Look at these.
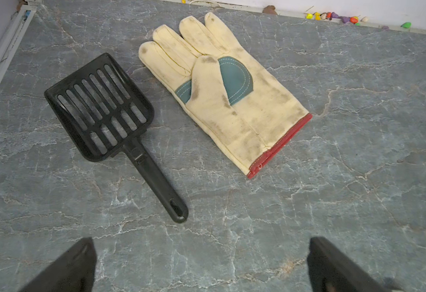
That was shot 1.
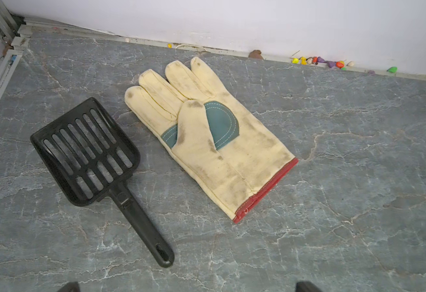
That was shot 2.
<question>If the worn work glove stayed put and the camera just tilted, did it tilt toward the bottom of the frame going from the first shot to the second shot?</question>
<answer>No.</answer>
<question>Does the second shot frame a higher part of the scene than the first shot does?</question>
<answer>Yes.</answer>
